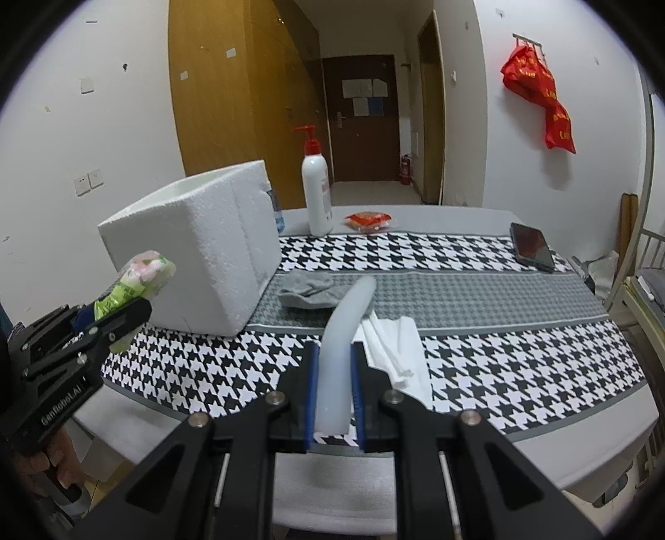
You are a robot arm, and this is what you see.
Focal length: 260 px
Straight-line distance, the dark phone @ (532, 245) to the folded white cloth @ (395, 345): 0.344 meters.
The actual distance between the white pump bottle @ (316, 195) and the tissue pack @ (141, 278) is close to 0.329 meters.
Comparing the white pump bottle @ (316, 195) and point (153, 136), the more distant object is point (153, 136).
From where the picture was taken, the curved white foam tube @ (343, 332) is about 0.130 meters away.
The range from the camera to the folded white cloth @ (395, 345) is 0.239 meters.
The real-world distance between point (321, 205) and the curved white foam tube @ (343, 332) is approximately 0.338 meters.
